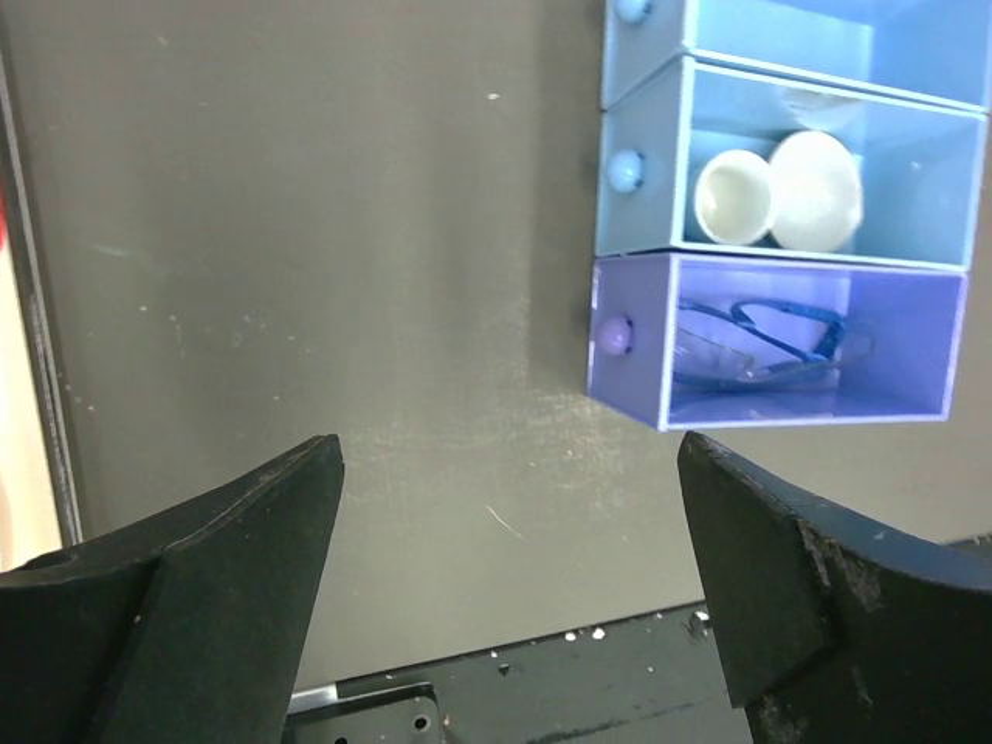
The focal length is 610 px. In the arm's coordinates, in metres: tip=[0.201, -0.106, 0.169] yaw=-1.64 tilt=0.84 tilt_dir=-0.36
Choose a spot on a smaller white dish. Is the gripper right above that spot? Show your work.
Smaller white dish: pixel (732, 192)
Where the gripper would land: (418, 389)
Offset right in the picture ≈ 0.152 m
Offset up in the picture ≈ 0.095 m
Picture right, in the arm's axes = (cos(yaw), sin(yaw)) = (cos(-1.64), sin(-1.64)) = (-0.069, -0.998)
Picture up, in the arm's axes = (-sin(yaw), cos(yaw)) = (0.998, -0.069)
Move = offset right · picture right + offset up · picture up = 0.152 · (-0.069, -0.998) + 0.095 · (0.998, -0.069) = (0.084, -0.158) m
Goal = tip + move = (0.201, -0.106) + (0.084, -0.158) = (0.285, -0.264) m
Length of the move = √(0.084² + (-0.158)²) = 0.179 m
Lined up (within 0.02 m)? 0.179 ≥ 0.02, so no
